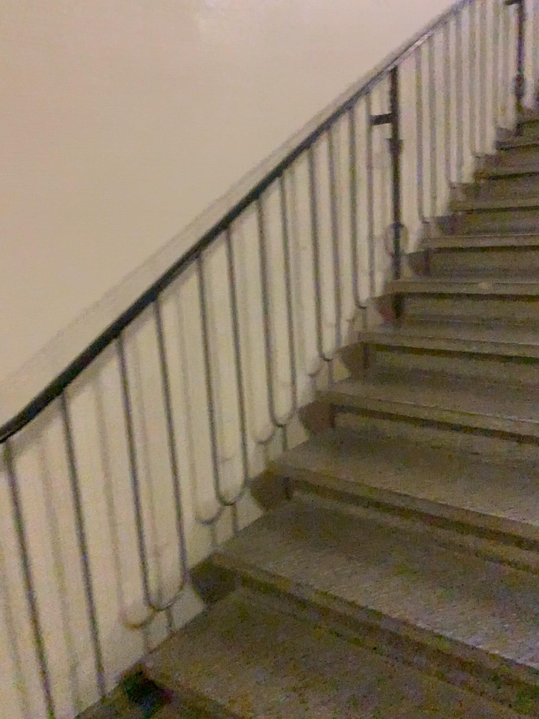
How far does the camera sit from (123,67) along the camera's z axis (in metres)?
1.65

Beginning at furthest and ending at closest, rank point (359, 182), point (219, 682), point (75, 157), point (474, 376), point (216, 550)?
1. point (359, 182)
2. point (474, 376)
3. point (216, 550)
4. point (75, 157)
5. point (219, 682)

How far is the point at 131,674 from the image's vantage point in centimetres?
172

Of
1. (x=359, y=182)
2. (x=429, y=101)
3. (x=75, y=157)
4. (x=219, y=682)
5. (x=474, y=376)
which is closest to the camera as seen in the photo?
(x=219, y=682)

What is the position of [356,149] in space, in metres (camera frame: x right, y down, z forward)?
(0.38, -0.86, 2.55)

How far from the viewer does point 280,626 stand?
1.65 meters

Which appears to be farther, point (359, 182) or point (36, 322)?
point (359, 182)

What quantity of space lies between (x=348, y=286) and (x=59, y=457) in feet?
4.84

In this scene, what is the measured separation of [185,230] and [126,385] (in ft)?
1.70

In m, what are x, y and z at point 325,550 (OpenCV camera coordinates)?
(0.17, 0.58, 1.74)

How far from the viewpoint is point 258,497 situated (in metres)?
2.14

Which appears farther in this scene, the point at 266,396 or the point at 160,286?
the point at 266,396

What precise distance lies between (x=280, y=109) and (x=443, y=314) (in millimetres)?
1053

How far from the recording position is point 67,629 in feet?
5.51

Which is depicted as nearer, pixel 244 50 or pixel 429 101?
pixel 244 50

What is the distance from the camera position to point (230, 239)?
2.04 metres

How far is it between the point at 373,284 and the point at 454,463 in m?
1.11

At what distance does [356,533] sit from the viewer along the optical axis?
1.80 metres

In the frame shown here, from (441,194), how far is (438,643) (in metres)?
2.39

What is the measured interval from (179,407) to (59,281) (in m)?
0.58

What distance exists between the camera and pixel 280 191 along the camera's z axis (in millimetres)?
2230

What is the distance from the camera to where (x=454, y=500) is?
1674mm

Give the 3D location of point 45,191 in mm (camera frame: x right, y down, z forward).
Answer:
(-563, -405, 1506)
